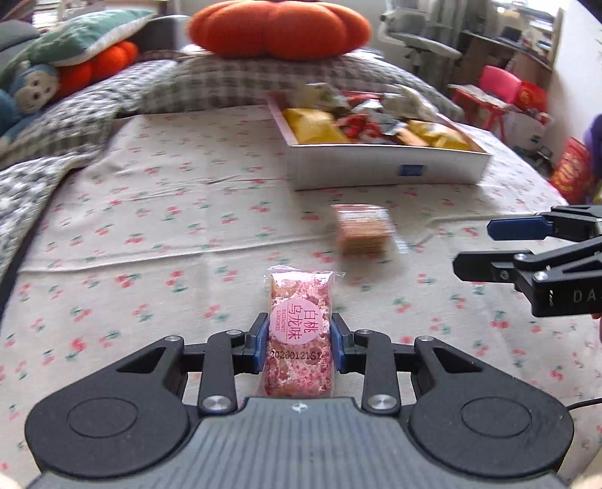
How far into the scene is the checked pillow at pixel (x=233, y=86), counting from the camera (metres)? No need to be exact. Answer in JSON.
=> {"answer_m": 0.39}
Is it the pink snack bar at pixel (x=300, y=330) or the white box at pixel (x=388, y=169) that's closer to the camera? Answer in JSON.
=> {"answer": "pink snack bar"}
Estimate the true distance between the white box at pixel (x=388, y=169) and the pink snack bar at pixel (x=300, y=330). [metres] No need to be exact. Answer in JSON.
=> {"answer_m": 0.20}
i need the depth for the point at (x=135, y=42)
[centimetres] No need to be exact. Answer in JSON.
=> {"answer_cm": 54}
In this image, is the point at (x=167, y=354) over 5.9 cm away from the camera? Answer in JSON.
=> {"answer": true}
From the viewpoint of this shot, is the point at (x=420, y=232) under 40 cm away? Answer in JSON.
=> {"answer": true}
